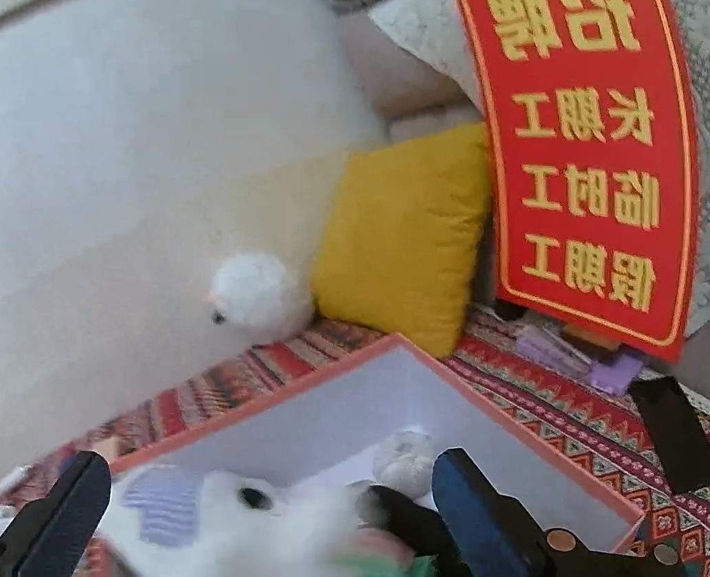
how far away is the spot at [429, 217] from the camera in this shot ~70.8 cm
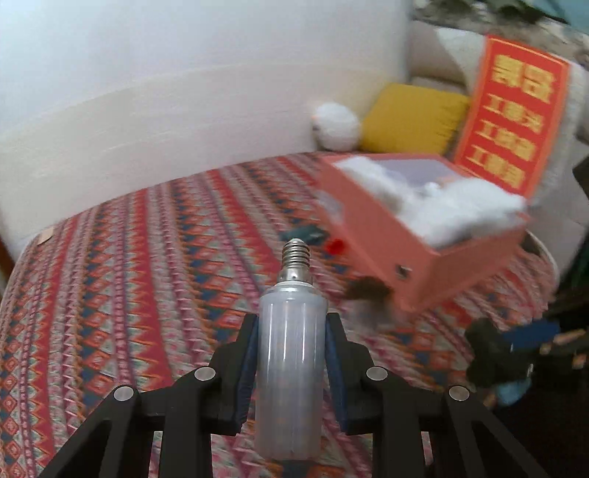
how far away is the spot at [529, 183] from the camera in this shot ~55.8 cm
